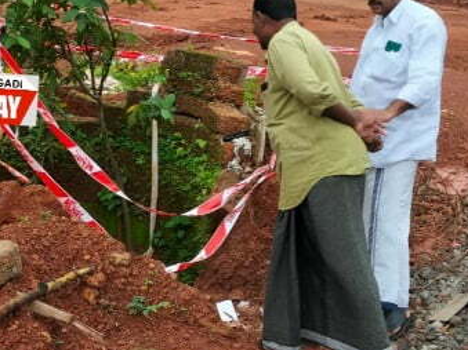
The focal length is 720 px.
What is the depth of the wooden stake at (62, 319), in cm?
311.1
